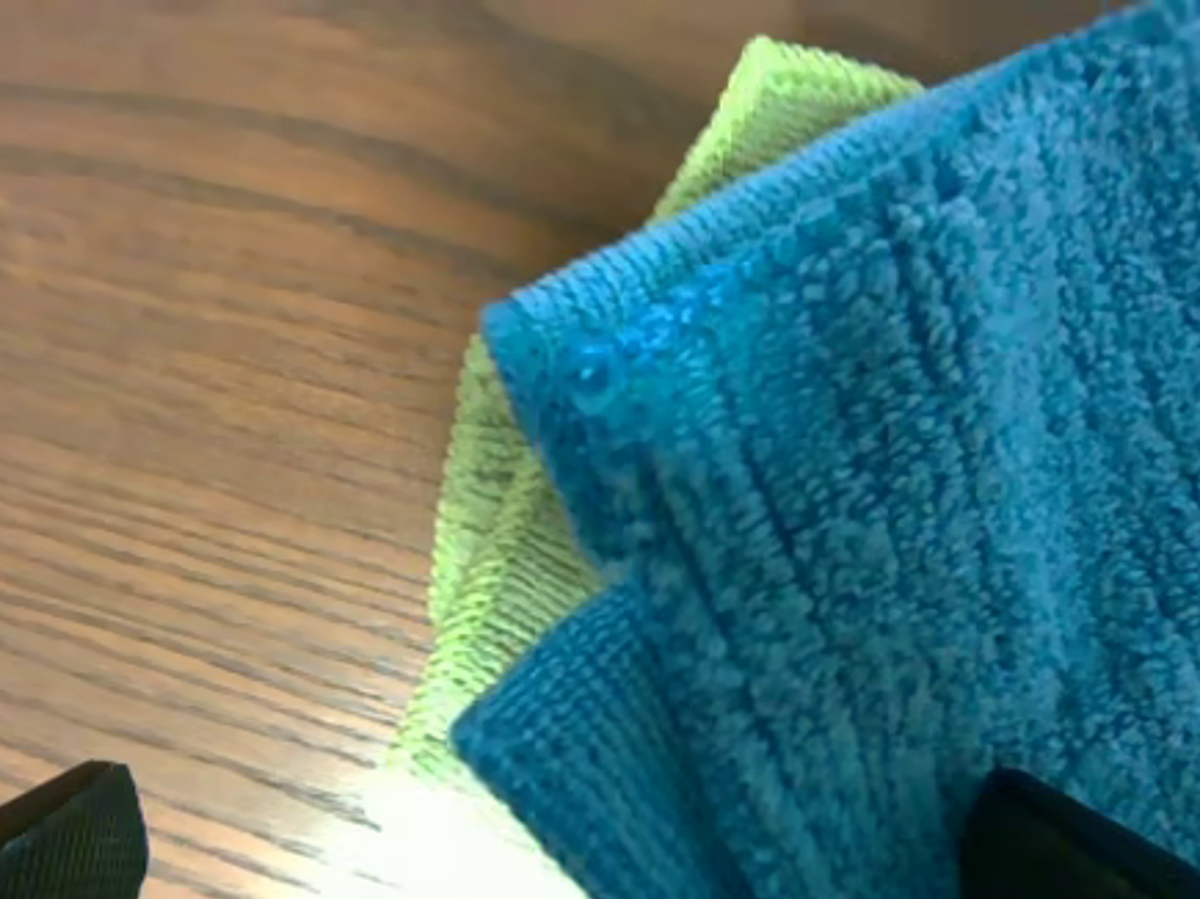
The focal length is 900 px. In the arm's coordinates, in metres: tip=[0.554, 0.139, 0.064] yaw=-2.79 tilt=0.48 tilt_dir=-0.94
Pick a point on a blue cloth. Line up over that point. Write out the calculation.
Blue cloth: pixel (977, 472)
Spot straight below the gripper: (589, 686)
Gap right in the picture ≈ 0.045 m
Gap up in the picture ≈ 0.037 m
Picture right, in the arm's axes = (cos(yaw), sin(yaw)) = (cos(-2.79), sin(-2.79)) = (-0.939, -0.344)
Picture up, in the arm's axes = (-sin(yaw), cos(yaw)) = (0.344, -0.939)
Move = gap right × picture right + gap up × picture up = 0.045 × (-0.939, -0.344) + 0.037 × (0.344, -0.939) = (-0.030, -0.050) m
New position = tip + move = (0.554, 0.139) + (-0.030, -0.050) = (0.524, 0.089) m
Distance to move = √((-0.030)² + (-0.050)²) = 0.058 m
Lined up before moving (within 0.02 m)? 0.058 ≥ 0.02, so no
